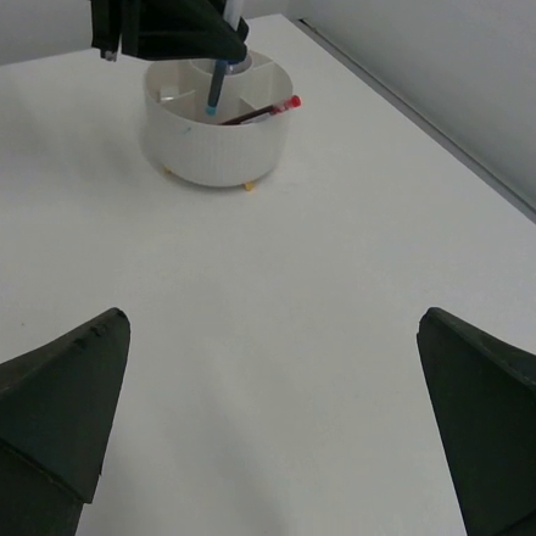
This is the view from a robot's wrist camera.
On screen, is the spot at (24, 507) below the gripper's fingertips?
Yes
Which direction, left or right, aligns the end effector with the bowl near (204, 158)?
Left
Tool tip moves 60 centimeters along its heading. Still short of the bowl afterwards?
No
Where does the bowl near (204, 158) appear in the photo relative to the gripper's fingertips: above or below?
Above
